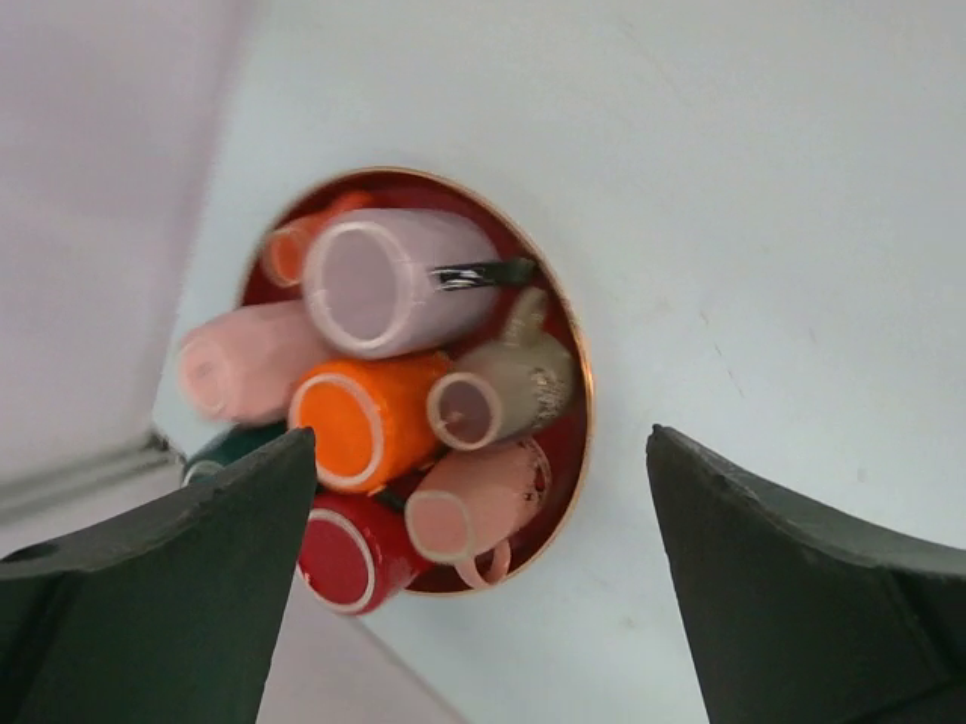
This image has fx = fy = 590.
Would the hand remain short of the orange mug at [364, 406] following a 7.9 cm forward move along its axis? Return a boolean. Answer: true
How far must the jaws travel forward to reach the level of the red plate at [397, 187]? Roughly is fine. Answer: about 25 cm
Exercise: find the lateral displacement from the fingertips to the red plate at [397, 187]. Roughly is fine. Answer: 6 cm left
Is the target, the orange mug at [364, 406], left or right of where the fingers are? Answer: left
